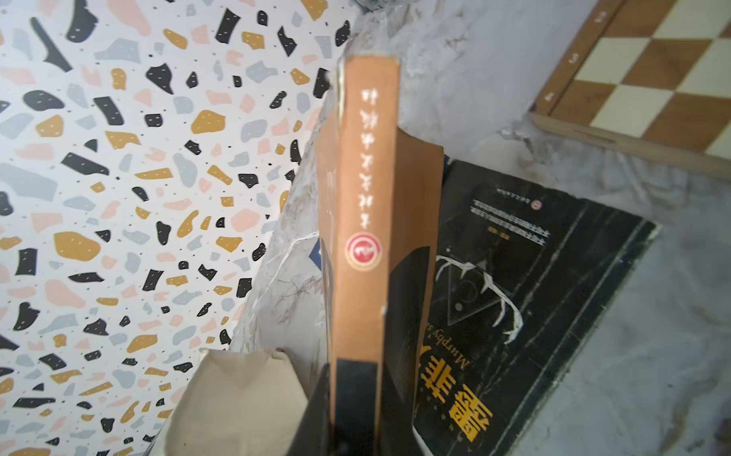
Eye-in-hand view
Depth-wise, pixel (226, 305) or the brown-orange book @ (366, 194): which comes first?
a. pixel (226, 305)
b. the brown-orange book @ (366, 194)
b.
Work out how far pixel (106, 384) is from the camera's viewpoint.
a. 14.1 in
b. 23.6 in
b.
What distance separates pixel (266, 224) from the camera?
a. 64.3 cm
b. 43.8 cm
a.
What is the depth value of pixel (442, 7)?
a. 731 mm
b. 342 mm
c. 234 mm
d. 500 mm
b.
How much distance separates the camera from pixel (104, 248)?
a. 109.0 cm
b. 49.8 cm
b.
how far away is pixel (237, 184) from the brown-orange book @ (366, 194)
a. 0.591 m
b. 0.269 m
a.
